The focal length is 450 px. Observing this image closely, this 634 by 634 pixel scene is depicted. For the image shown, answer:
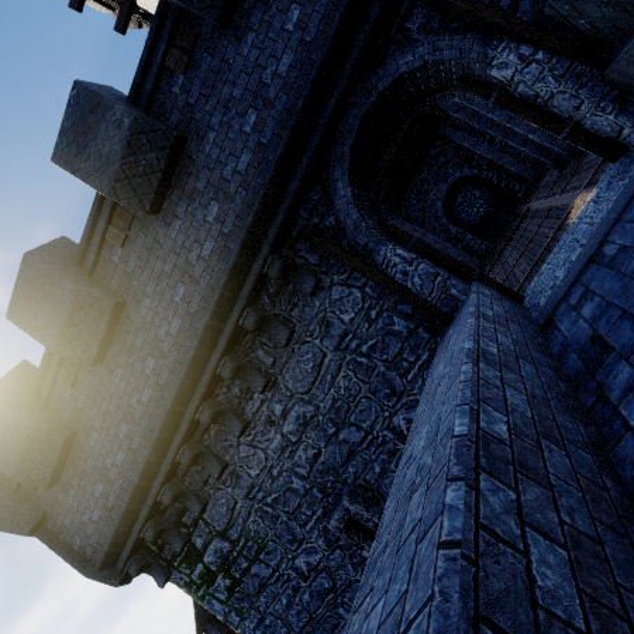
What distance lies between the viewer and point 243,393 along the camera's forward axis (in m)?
8.26

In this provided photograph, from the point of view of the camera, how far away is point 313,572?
855 cm

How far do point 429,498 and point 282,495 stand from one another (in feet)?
23.0

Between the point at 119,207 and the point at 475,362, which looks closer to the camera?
the point at 475,362

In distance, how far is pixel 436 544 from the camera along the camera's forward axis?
150 centimetres

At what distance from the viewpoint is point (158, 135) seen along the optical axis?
6.80 m

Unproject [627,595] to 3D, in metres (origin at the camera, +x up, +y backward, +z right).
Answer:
(-0.98, -1.58, 1.11)

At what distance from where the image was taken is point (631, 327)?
337cm

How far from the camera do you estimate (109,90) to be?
7434mm

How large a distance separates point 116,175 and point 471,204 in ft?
67.9

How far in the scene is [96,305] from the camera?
310 inches

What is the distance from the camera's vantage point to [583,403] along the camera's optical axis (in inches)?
138

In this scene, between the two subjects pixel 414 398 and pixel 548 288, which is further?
pixel 414 398

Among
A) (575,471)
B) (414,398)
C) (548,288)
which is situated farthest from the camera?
(414,398)

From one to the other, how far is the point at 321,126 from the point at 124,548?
8870 mm

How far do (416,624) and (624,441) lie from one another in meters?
2.10

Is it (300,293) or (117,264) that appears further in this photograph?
(117,264)

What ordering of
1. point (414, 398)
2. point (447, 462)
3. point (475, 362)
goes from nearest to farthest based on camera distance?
point (447, 462), point (475, 362), point (414, 398)

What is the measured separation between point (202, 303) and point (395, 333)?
3.20 metres

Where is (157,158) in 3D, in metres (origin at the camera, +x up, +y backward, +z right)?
(2.43, -6.92, -2.41)

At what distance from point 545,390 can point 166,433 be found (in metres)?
6.91

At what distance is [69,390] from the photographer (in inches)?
354

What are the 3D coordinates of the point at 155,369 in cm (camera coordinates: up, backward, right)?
(-90, -820, -280)
